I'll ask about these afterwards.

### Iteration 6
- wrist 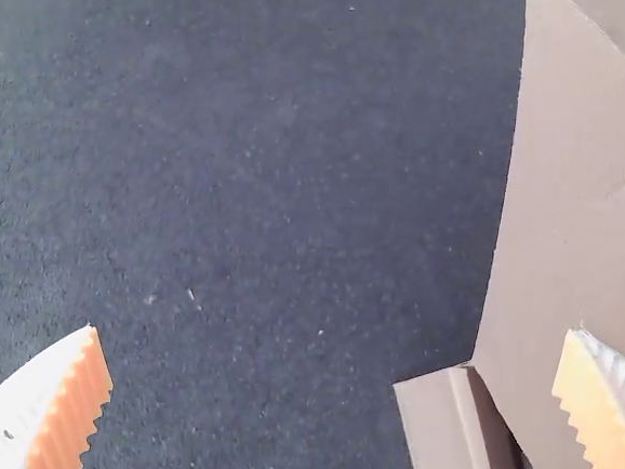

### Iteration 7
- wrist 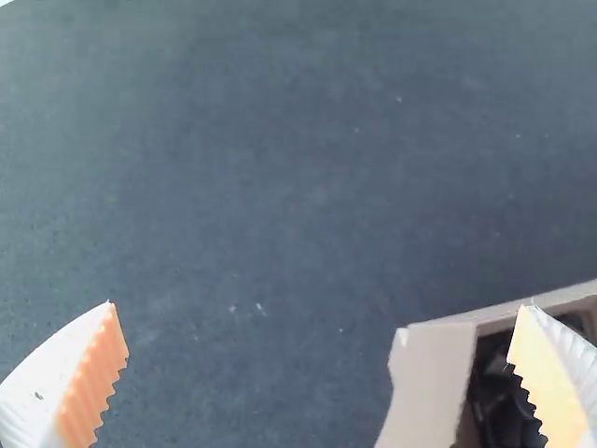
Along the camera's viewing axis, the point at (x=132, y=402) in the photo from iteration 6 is 25.3 cm out.
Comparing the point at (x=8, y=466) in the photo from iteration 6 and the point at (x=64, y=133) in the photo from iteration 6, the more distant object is the point at (x=64, y=133) in the photo from iteration 6.
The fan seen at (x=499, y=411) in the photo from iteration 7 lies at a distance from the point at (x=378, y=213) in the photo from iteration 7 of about 18.8 cm.
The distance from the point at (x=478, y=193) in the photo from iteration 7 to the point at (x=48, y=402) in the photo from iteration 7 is 40.1 cm.
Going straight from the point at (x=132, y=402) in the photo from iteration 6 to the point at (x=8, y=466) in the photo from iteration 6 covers 18.0 cm.
